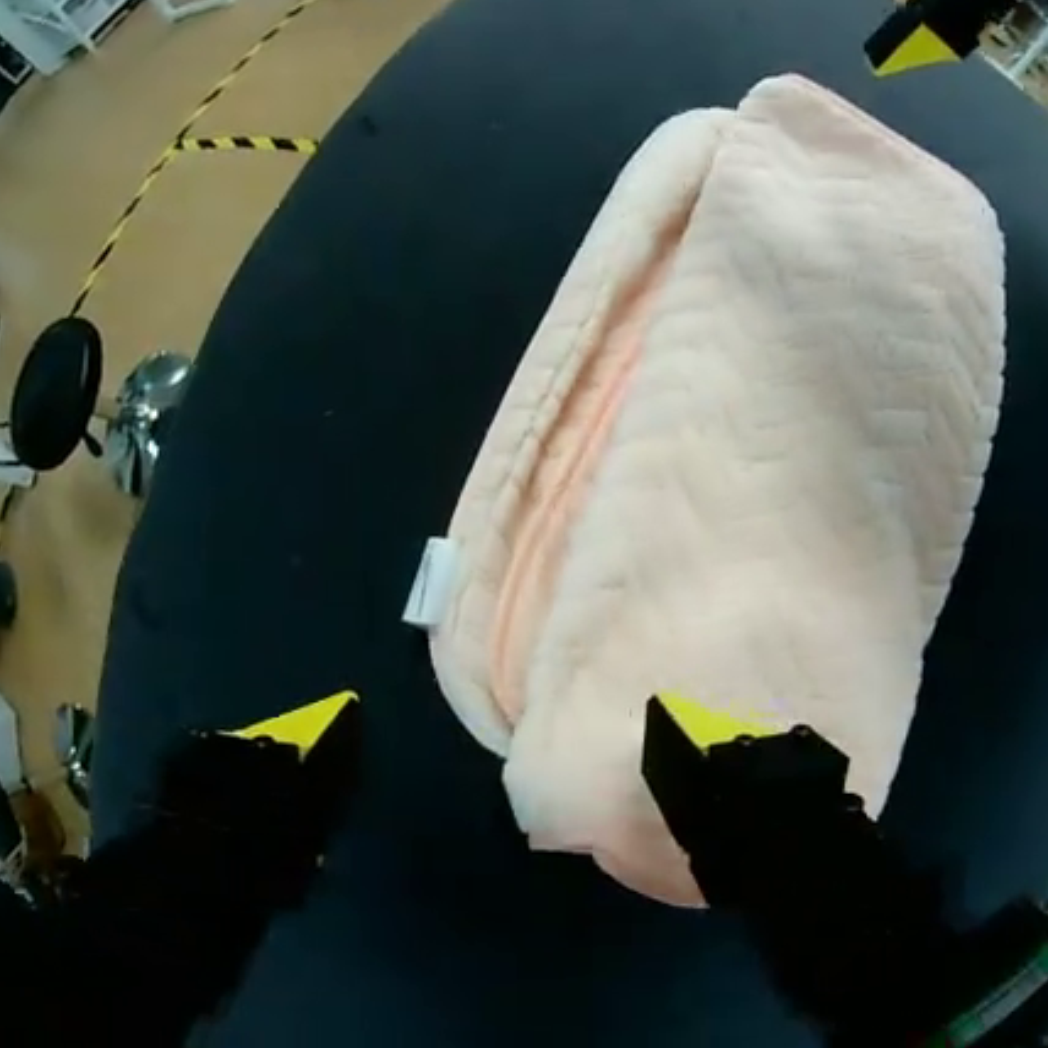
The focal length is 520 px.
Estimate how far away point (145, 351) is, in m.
1.003
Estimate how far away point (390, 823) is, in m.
0.177
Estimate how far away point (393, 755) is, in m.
0.179
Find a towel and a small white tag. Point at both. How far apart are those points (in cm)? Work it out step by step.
Towel: at (716, 505), depth ≈ 16.0 cm
Small white tag: at (434, 579), depth ≈ 17.3 cm
Gap in the image plane ≈ 9.6 cm
Depth gap = 17.3 - 16.0 = 1.3 cm
Total distance = sqrt(gap in the image plane^2 + depth gap^2) = sqrt(9.6^2 + 1.3^2) = 9.7 cm
